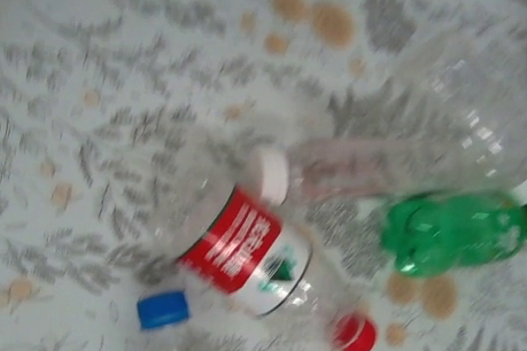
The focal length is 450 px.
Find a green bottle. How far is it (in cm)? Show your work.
Location: (432, 234)
Edges: (464, 195), (467, 265)
Span in the image = sqrt((467 - 464)^2 + (265 - 195)^2) = 70 px
Real span: about 5.5 cm
Depth = focal length * real span / span in the image = 450 * 5.5 / 70 = 35.4 cm
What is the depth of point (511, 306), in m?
0.428
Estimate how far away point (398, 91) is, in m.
0.401
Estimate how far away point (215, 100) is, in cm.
33.4
